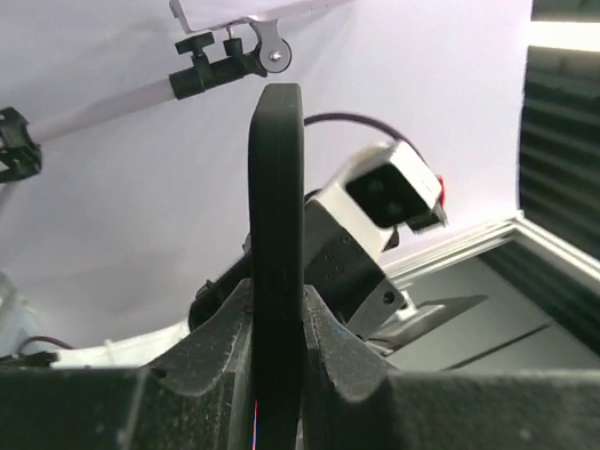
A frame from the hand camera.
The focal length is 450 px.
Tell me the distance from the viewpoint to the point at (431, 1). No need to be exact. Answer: About 0.68 meters.
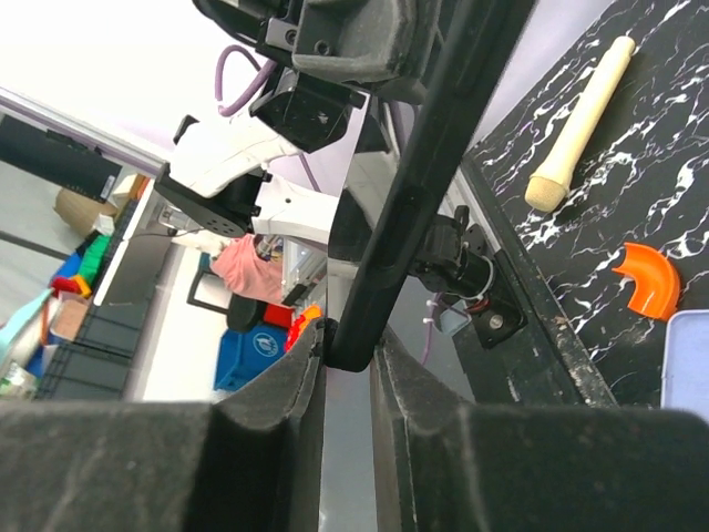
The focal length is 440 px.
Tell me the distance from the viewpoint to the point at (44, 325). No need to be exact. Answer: About 2.13 meters.
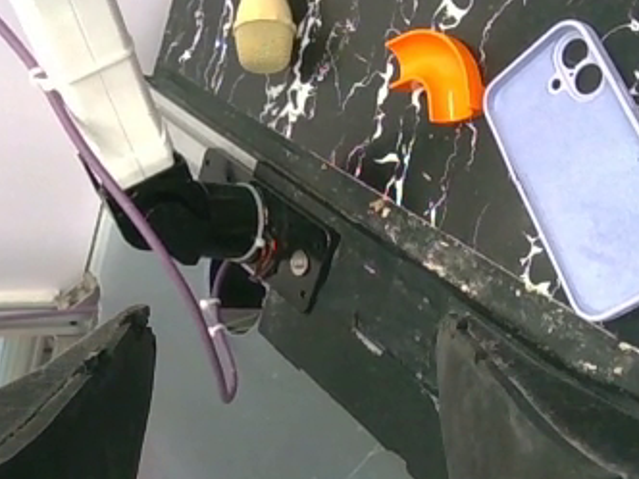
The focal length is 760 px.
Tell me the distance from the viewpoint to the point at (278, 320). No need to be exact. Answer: About 0.61 meters.
